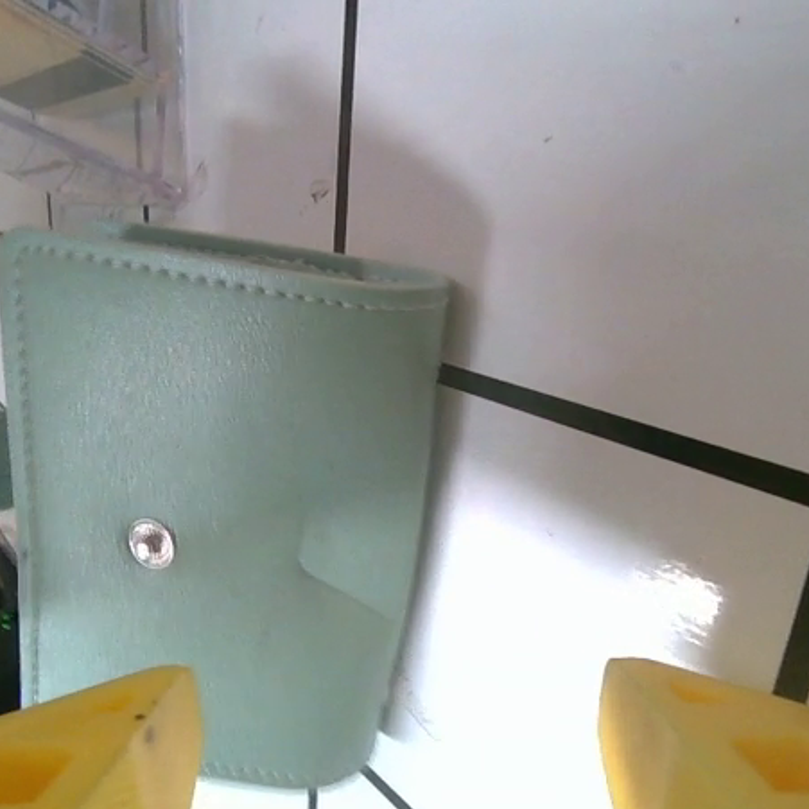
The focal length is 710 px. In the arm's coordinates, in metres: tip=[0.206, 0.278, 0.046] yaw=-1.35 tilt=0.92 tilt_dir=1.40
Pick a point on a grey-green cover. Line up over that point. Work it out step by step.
Grey-green cover: pixel (230, 390)
Where the gripper would land: (566, 625)
Offset right in the picture ≈ -0.039 m
Offset up in the picture ≈ 0.038 m
Picture right, in the arm's axes = (cos(yaw), sin(yaw)) = (cos(-1.35), sin(-1.35)) = (0.219, -0.976)
Picture up, in the arm's axes = (-sin(yaw), cos(yaw)) = (0.976, 0.219)
Move = offset right × picture right + offset up × picture up = -0.039 × (0.219, -0.976) + 0.038 × (0.976, 0.219) = (0.029, 0.046) m
Target = tip + move = (0.206, 0.278) + (0.029, 0.046) = (0.235, 0.324) m
Distance to move = √(0.029² + 0.046²) = 0.054 m
Lined up before moving (within 0.02 m)? 0.054 ≥ 0.02, so no
